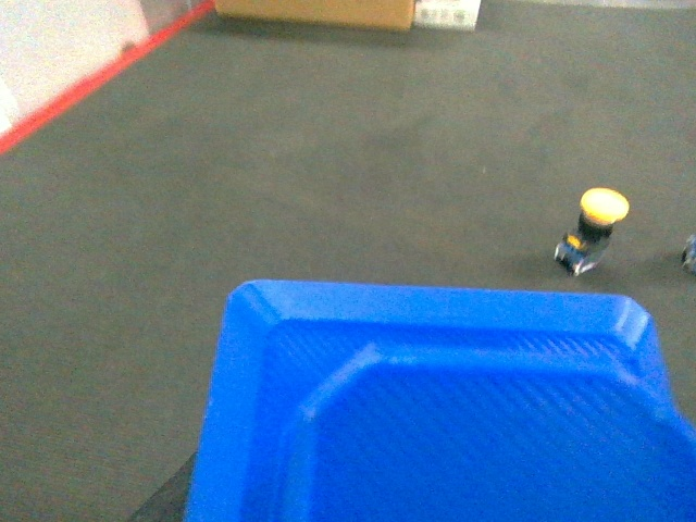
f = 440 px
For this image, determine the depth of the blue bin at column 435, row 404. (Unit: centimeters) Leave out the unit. 6.1
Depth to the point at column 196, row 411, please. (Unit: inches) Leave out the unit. 13.6
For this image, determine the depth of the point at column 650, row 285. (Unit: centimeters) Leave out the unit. 43.8
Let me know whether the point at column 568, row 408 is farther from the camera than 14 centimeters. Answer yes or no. No.
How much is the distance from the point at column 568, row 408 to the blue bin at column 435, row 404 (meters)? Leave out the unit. 0.018
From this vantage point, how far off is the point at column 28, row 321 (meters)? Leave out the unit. 0.409
